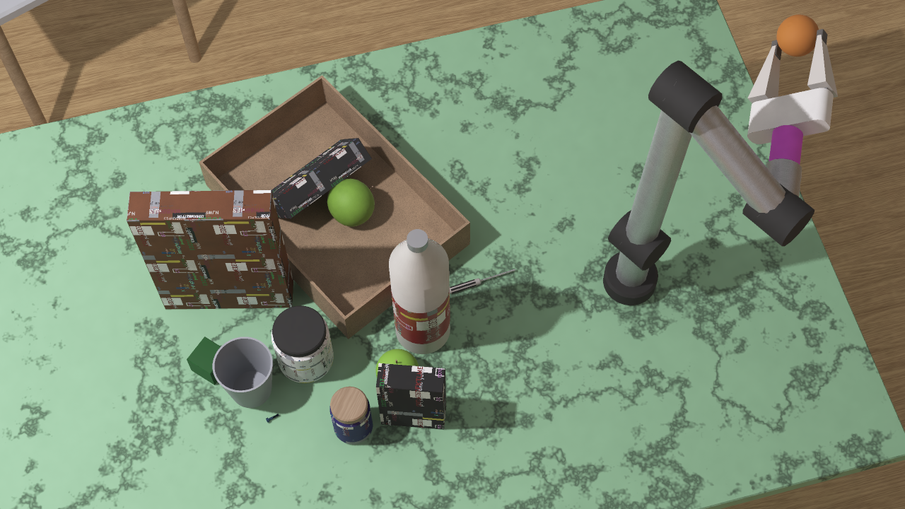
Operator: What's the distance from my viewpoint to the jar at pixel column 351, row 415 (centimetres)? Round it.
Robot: 211 centimeters
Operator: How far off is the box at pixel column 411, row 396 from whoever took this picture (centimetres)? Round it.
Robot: 209 centimeters
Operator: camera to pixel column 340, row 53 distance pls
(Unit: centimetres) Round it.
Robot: 327 centimeters
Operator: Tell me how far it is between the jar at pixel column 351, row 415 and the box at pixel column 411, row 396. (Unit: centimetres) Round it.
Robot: 10 centimeters
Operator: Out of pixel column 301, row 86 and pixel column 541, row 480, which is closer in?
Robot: Pixel column 541, row 480
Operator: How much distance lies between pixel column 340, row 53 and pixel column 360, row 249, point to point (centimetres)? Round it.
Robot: 104 centimeters
